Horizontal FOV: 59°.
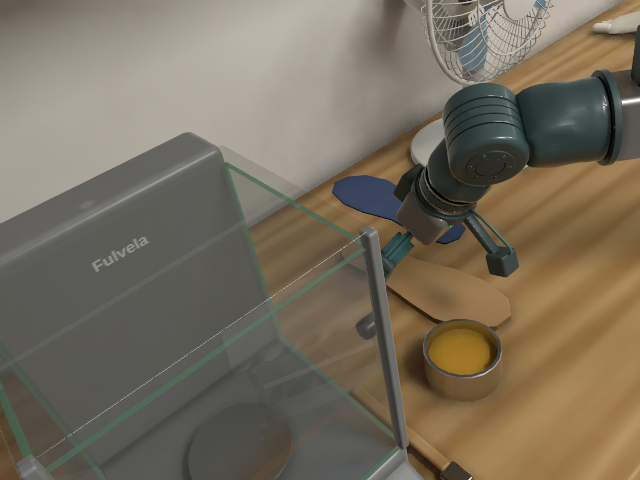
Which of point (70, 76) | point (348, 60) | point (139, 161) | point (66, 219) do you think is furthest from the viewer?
point (348, 60)

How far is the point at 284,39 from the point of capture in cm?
79.6

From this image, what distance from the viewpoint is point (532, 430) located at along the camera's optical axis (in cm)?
54.2

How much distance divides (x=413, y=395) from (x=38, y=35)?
55.2cm

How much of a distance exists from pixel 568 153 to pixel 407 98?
21.86 inches

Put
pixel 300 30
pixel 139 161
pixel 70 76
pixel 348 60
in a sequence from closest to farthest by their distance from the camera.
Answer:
1. pixel 139 161
2. pixel 70 76
3. pixel 300 30
4. pixel 348 60

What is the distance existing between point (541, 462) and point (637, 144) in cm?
29.4

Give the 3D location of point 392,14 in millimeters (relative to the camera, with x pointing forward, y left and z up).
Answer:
(905, -116, 361)

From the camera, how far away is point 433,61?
1010 mm

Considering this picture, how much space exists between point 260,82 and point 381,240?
28.2 centimetres

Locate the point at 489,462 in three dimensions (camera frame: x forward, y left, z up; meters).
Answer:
(0.525, -0.158, -0.207)

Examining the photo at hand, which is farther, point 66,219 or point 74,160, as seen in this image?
point 74,160

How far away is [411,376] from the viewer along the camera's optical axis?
0.615 metres

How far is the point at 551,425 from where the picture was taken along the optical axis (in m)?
0.543

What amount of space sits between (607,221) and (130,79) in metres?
0.638

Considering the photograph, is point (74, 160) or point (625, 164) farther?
point (625, 164)

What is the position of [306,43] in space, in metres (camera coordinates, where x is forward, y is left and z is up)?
(0.822, 0.020, 0.286)

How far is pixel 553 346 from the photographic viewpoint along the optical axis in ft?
2.010

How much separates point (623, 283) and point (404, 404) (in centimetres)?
30.4

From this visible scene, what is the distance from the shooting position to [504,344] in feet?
2.054

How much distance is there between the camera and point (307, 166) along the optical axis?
919mm

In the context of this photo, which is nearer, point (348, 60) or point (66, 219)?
point (66, 219)

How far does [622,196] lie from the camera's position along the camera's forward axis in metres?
0.786
